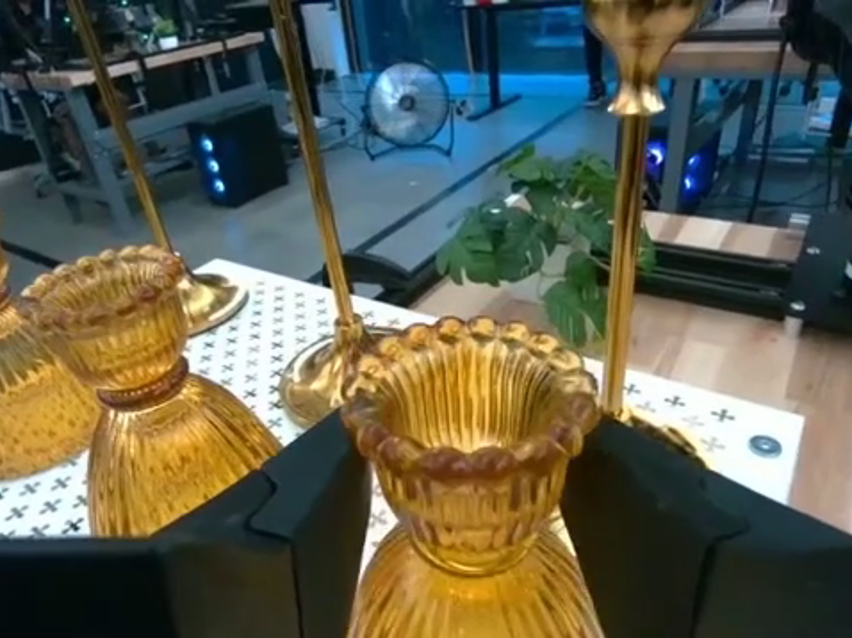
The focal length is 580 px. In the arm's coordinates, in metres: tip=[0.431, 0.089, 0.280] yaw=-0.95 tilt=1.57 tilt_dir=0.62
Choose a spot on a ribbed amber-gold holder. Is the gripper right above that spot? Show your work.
Ribbed amber-gold holder: pixel (18, 410)
Where the gripper would land: (465, 426)
Gap right in the picture ≈ -0.164 m
Gap up in the picture ≈ 0.100 m
Picture right, in the arm's axes = (cos(yaw), sin(yaw)) = (cos(-0.95), sin(-0.95)) = (0.582, -0.813)
Picture up, in the arm's axes = (-sin(yaw), cos(yaw)) = (0.813, 0.582)
Move = gap right * picture right + gap up * picture up = -0.164 * (0.582, -0.813) + 0.100 * (0.813, 0.582) = (-0.014, 0.192) m
Target = tip + move = (0.431, 0.089) + (-0.014, 0.192) = (0.417, 0.281) m
Length of the move = sqrt((-0.014)^2 + 0.192^2) = 0.193 m
Lined up (within 0.02 m)? 0.193 >= 0.02, so no
